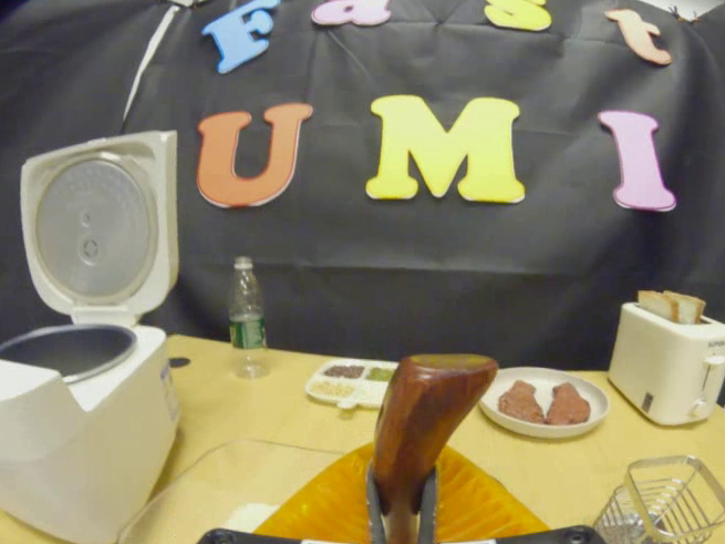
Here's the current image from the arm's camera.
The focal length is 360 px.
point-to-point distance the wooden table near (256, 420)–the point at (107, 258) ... 324 mm.
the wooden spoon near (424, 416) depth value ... 83 mm.
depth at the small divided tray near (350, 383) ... 574 mm.
